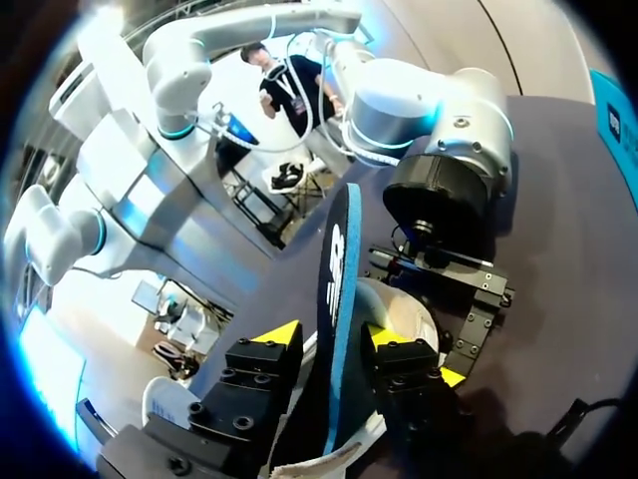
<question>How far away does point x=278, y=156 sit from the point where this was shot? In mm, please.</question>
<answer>2541 mm</answer>
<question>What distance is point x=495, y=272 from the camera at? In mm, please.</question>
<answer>110 mm</answer>
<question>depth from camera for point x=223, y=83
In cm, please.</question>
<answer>187.0 cm</answer>
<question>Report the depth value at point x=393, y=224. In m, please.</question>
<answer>0.297 m</answer>
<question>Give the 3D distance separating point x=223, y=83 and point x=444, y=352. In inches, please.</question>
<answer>126.5 in</answer>
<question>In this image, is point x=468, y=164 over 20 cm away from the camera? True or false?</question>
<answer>false</answer>
